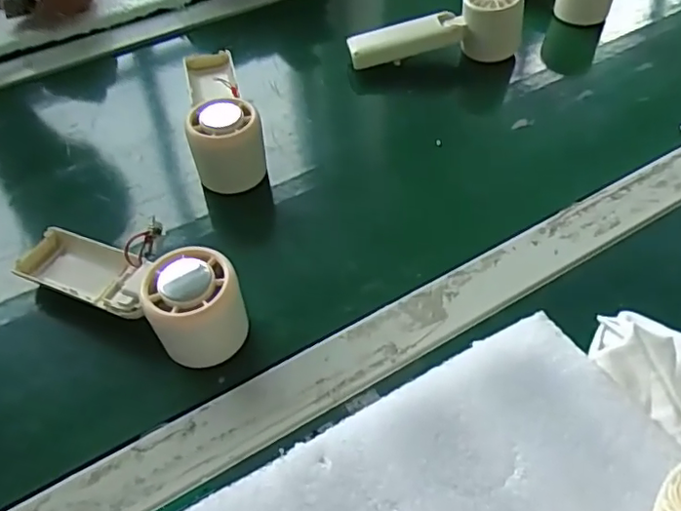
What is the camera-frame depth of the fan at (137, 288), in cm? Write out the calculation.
Edge pixels: (47, 228), (247, 337)
Physical size across the view ≈ 14.7 cm
Size in pixels = √((247 - 47)² + (337 - 228)²) = 228 px
Focal length ≈ 590 px
Distance = focal length × physical size / size in pixels = 590 × 14.7 / 228 = 38.0 cm
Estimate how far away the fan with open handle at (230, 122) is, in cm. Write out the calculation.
Edge pixels: (213, 53), (235, 194)
Physical size across the view ≈ 11.9 cm
Size in pixels = √((235 - 213)² + (194 - 53)²) = 143 px
Distance = focal length × physical size / size in pixels = 590 × 11.9 / 143 = 49.1 cm
